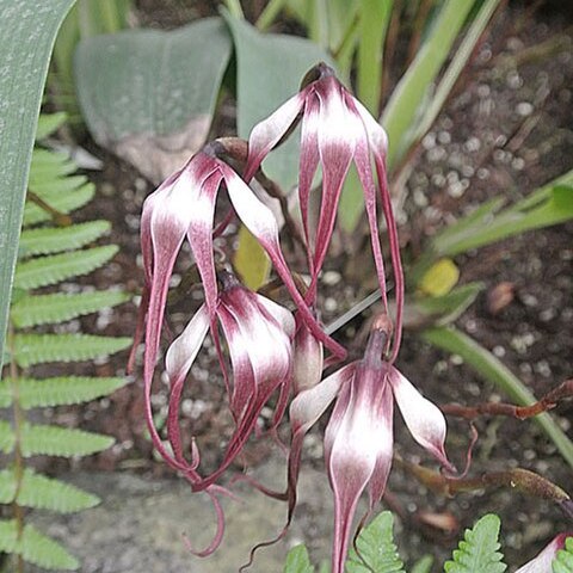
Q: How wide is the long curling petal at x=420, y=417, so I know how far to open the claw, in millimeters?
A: 11
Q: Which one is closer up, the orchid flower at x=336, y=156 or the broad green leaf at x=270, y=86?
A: orchid flower
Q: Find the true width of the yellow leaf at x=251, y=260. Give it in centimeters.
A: 1.6
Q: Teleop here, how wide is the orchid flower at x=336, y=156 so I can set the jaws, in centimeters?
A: 4.2
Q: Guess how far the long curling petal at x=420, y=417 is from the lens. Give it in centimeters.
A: 47.8
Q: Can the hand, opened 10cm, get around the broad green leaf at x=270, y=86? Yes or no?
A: Yes.
